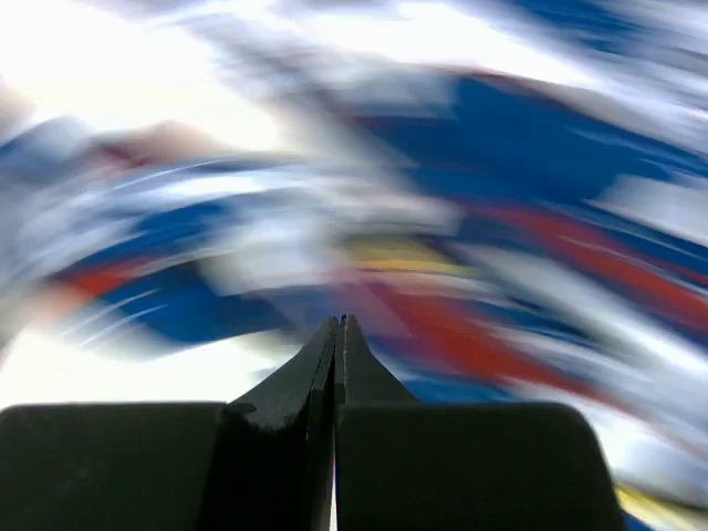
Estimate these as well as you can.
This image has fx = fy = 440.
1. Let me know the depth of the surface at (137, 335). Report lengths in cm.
Around 31.5 cm.
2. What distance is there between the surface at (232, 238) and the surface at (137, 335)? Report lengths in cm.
I get 10.7 cm.
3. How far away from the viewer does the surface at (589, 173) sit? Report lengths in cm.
The surface at (589, 173) sits about 21.6 cm away.
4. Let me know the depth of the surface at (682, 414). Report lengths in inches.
It's roughly 8.0 in from the lens.
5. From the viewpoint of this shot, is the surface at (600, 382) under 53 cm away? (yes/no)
Yes.
